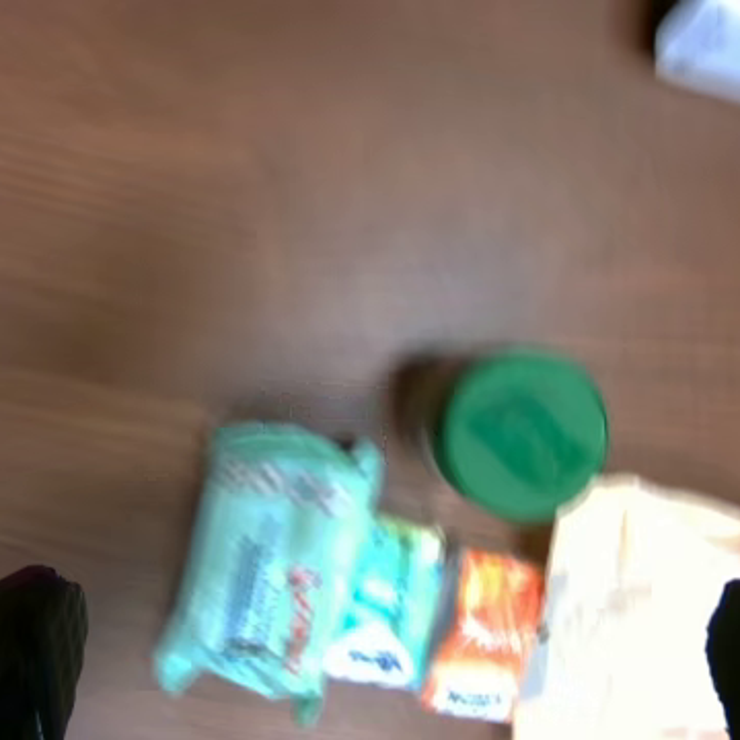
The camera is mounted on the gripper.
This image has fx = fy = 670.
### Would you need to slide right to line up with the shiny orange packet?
yes

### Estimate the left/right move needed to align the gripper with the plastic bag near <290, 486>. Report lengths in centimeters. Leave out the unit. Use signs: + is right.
-4.3

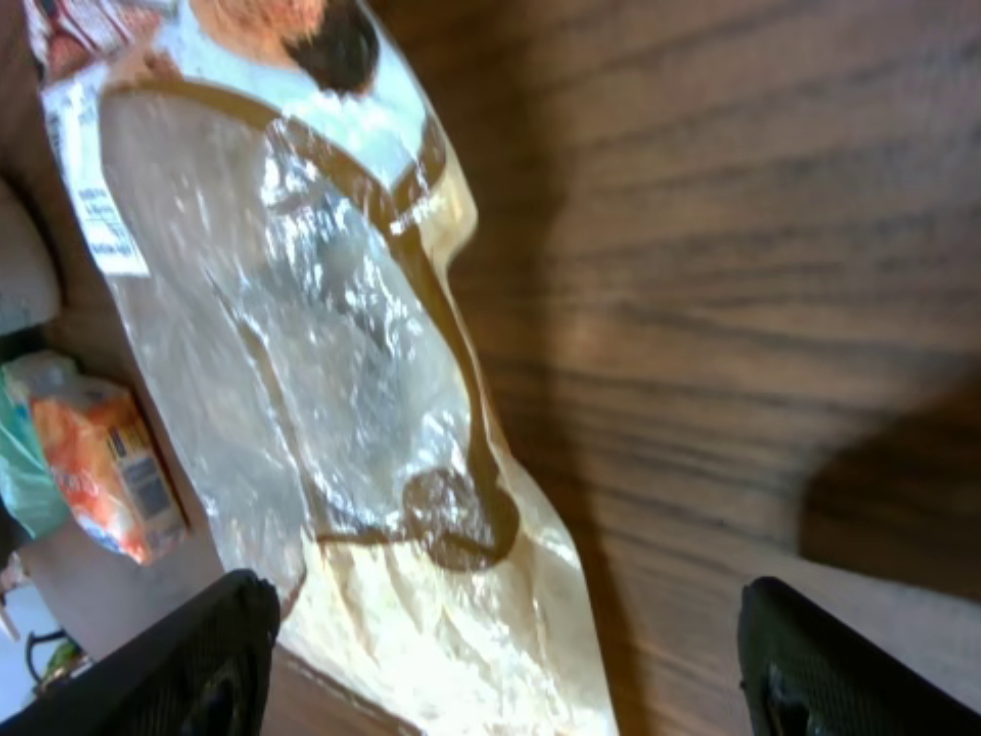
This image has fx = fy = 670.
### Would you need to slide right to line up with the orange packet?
no

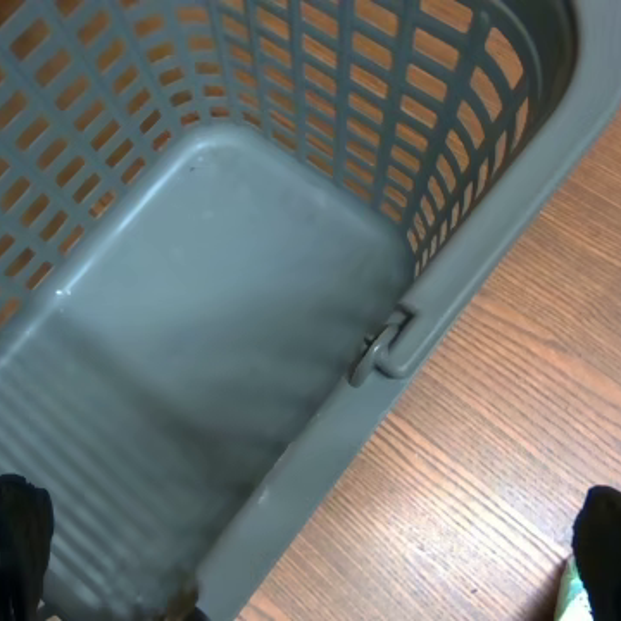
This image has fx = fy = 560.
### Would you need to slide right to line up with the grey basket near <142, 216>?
no

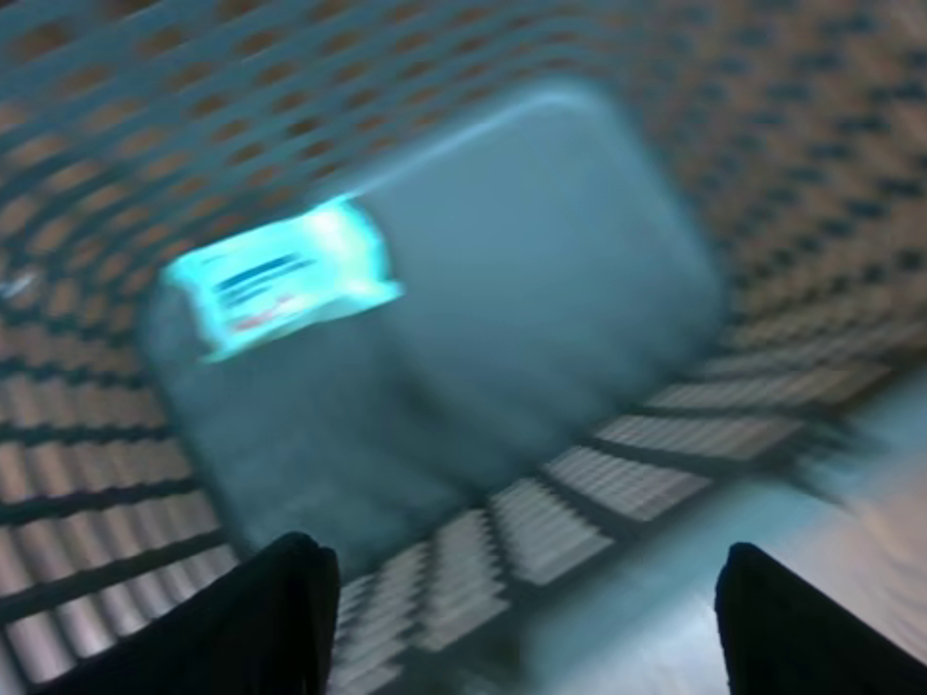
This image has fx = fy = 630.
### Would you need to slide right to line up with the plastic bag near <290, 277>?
no

